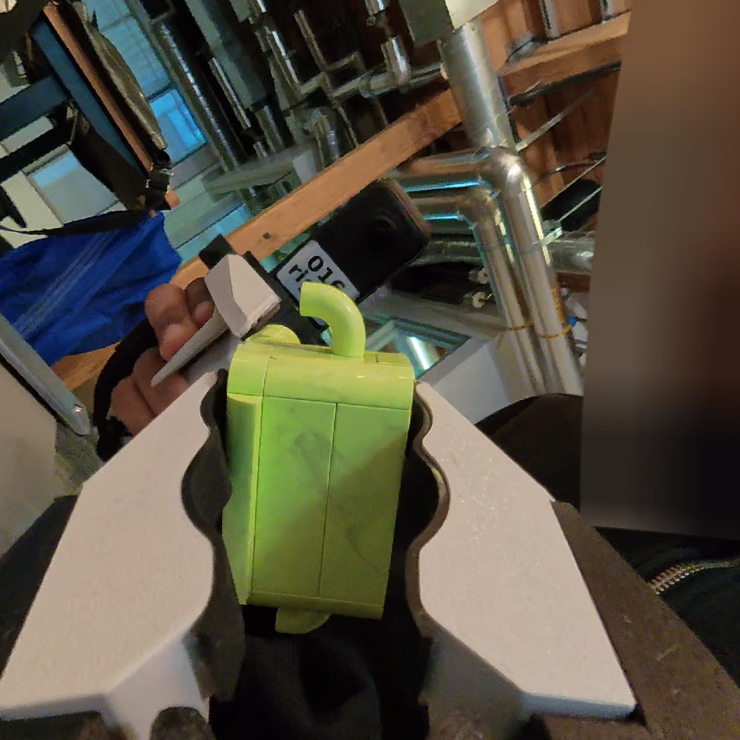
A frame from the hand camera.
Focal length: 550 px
**I want the one farther from the camera, the surface at (656, 617) or the surface at (414, 34).**
I'd go with the surface at (414, 34).

**Depth reading at the surface at (465, 50)?**
It's 2.7 metres away.

**At what distance from the camera does the surface at (58, 346) appear?**
Roughly 2.0 metres from the viewpoint.

**How far does the surface at (423, 327) sit from the surface at (656, 617)?**
I get 4.0 metres.

**Range to the surface at (423, 327)?**
The surface at (423, 327) sits about 4.1 metres away.

